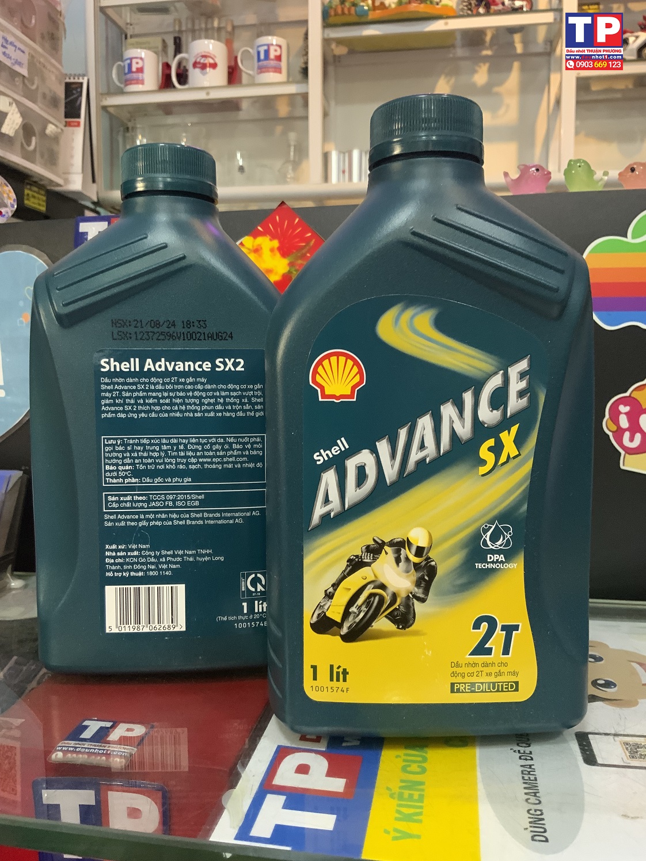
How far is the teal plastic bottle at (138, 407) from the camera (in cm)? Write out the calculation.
Endpoints: (151, 144), (151, 673)
Physical span ≈ 23.1 cm
Span in pixels = 673 − 144 = 529 px
Focal length ≈ 720 px
Depth = focal length × physical span ÷ span in pixels = 720 × 23.1 ÷ 529 = 31.4 cm
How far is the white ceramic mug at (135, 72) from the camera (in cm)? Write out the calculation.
Endpoints: (111, 71), (159, 71)
Physical span ≈ 11.3 cm
Span in pixels = 159 − 111 = 48 px
Depth = focal length × physical span ÷ span in pixels = 720 × 11.3 ÷ 48 = 169.5 cm
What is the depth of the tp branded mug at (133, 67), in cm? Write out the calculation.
Endpoints: (111, 71), (159, 71)
Physical span ≈ 11.3 cm
Span in pixels = 159 − 111 = 48 px
Depth = focal length × physical span ÷ span in pixels = 720 × 11.3 ÷ 48 = 169.5 cm
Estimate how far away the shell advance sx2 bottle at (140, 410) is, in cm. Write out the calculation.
Endpoints: (154, 144), (154, 672)
Physical span ≈ 23.1 cm
Span in pixels = 672 − 144 = 528 px
Depth = focal length × physical span ÷ span in pixels = 720 × 23.1 ÷ 528 = 31.5 cm
